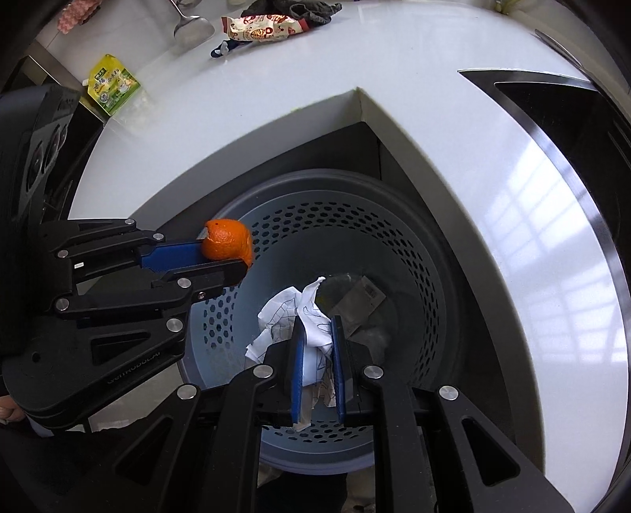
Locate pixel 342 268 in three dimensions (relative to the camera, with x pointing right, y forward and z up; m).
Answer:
(0.044, 0.402, -0.019)

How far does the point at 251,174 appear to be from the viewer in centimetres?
20.4

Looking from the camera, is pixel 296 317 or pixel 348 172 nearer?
pixel 296 317

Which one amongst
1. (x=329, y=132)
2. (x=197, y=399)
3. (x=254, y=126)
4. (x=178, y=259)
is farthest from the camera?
(x=329, y=132)

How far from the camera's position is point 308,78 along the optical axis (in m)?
0.167

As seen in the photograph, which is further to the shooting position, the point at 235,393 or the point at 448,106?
the point at 448,106

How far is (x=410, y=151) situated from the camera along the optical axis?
0.129 meters

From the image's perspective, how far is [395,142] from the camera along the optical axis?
0.470 ft

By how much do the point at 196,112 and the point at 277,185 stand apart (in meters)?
0.127

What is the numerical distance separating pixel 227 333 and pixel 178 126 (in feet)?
0.801

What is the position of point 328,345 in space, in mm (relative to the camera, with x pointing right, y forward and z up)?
(6, 102, -39)

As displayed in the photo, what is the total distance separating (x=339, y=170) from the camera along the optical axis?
0.202 m

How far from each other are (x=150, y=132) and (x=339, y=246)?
0.302m

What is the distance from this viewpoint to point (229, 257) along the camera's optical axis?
13.6 centimetres

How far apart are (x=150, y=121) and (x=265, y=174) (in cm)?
21.9

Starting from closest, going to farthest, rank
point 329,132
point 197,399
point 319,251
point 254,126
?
point 197,399 < point 254,126 < point 329,132 < point 319,251

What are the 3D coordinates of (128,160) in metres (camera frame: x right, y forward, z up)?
(-0.234, 0.221, 0.124)

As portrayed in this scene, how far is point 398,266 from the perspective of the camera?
0.876 ft

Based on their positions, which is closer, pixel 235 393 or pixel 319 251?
pixel 235 393

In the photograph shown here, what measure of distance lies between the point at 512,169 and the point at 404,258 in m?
0.152

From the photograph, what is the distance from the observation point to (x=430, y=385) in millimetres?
147

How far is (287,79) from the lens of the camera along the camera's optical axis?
0.175m

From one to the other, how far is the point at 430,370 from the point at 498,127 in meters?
0.187
